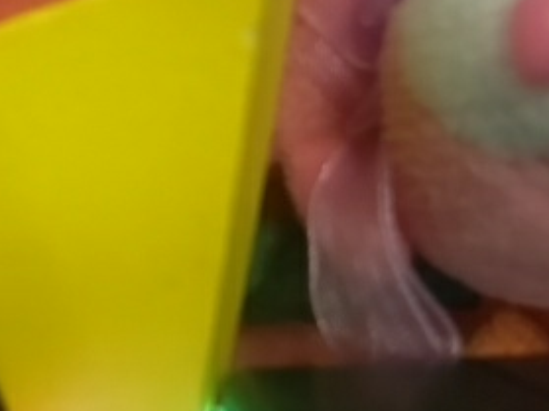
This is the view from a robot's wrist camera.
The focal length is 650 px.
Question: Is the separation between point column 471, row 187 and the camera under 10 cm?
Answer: yes

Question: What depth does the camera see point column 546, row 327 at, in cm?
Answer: 7.2 cm

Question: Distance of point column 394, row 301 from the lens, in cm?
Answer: 6.6 cm

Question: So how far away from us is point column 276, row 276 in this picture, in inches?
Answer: 3.1 in

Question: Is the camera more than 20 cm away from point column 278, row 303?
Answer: no

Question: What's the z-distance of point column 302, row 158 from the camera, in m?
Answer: 0.068 m

